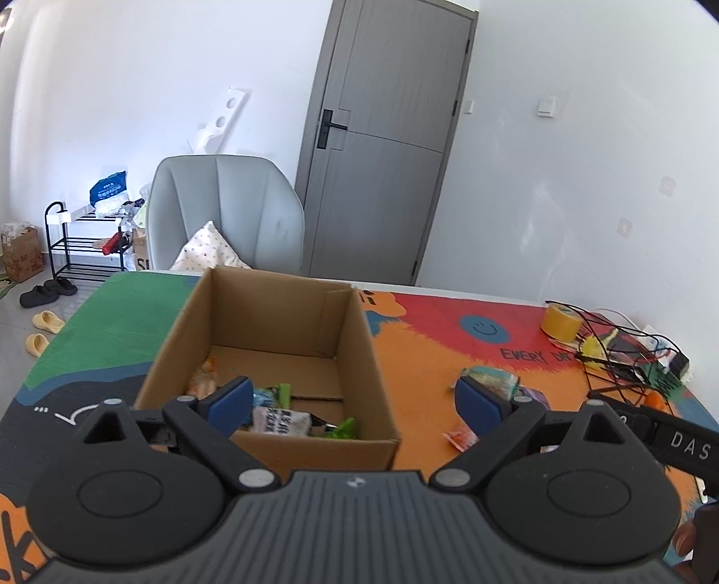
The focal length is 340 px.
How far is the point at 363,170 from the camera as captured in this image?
5.966 ft

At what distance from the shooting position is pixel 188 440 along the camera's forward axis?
0.070 m

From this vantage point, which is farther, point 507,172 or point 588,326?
point 507,172

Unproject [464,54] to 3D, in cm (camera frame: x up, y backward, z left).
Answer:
(149.0, -153.6, -66.6)

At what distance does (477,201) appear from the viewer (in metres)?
1.531

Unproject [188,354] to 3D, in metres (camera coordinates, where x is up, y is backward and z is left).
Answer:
(-0.044, -0.250, 0.137)

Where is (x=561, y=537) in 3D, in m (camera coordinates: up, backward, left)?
(-0.040, -0.038, -0.035)

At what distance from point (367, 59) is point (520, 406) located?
1.963 m

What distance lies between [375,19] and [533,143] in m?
1.146

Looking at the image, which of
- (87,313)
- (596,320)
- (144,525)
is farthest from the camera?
(596,320)

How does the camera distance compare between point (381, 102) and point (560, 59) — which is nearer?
point (560, 59)

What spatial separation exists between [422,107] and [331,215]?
852 mm

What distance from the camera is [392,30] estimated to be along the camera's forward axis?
4.672 feet

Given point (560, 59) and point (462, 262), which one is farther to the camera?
point (462, 262)

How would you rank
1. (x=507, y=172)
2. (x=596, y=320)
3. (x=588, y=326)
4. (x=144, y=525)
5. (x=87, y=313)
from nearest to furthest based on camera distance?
(x=144, y=525) → (x=87, y=313) → (x=588, y=326) → (x=596, y=320) → (x=507, y=172)

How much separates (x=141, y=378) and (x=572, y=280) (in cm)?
114.5

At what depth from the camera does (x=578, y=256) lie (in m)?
0.909

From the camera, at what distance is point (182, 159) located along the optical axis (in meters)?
0.753

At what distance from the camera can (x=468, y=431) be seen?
292mm

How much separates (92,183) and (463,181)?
2.214 metres

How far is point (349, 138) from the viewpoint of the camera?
5.618ft

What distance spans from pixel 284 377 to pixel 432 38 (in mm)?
2038

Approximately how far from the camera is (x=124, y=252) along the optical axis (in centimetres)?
157.9
